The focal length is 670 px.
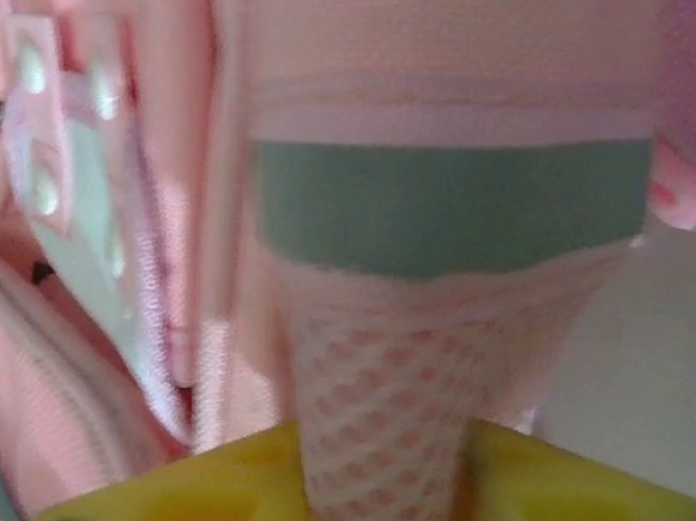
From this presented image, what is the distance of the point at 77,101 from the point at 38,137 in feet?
0.11

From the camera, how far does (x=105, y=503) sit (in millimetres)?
71

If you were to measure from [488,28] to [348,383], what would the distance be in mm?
38

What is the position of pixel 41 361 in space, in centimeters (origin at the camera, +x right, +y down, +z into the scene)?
(-8.3, 2.7, 18.7)

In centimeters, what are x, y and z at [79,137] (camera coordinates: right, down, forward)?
(-6.4, -2.9, 15.9)

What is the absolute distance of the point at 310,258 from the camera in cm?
6.7

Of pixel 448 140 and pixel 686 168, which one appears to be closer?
pixel 448 140

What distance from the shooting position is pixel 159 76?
0.12 m

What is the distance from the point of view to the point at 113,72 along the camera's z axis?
0.14 metres

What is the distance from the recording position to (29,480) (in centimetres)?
22.1

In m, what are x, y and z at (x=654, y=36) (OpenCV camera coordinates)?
(0.036, -0.026, 0.075)

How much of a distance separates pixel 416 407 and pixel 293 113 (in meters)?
0.03

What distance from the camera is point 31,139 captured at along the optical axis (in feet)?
0.61

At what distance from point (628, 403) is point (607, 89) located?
58 mm

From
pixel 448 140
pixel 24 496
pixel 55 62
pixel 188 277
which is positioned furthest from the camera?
pixel 24 496

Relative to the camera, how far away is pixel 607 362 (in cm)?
10.7

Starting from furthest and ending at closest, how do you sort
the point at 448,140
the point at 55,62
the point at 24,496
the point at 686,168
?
the point at 24,496, the point at 55,62, the point at 686,168, the point at 448,140

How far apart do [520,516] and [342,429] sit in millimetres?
20

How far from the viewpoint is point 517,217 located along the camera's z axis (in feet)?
0.22

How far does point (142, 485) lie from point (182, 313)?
6.1cm

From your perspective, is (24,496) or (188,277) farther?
(24,496)

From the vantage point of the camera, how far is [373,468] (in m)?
0.07

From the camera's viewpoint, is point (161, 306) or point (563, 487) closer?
point (563, 487)
